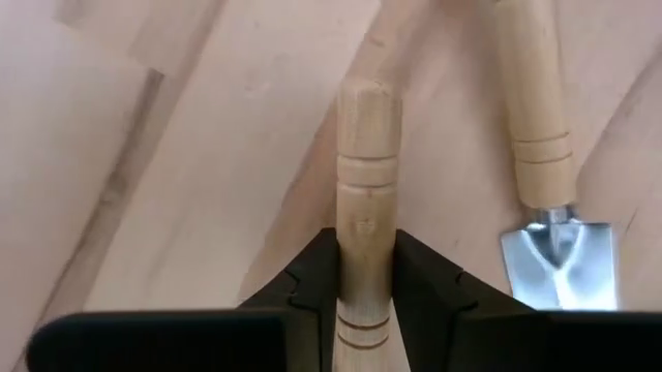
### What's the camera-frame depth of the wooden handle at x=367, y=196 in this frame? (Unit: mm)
about 88 millimeters

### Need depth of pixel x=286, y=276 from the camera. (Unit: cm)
about 7.3 centimeters

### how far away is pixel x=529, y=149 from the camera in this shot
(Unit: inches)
about 4.1 inches

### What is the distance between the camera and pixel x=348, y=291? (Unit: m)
about 0.095 meters

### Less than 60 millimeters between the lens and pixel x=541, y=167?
no

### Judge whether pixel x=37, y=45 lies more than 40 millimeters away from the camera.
yes

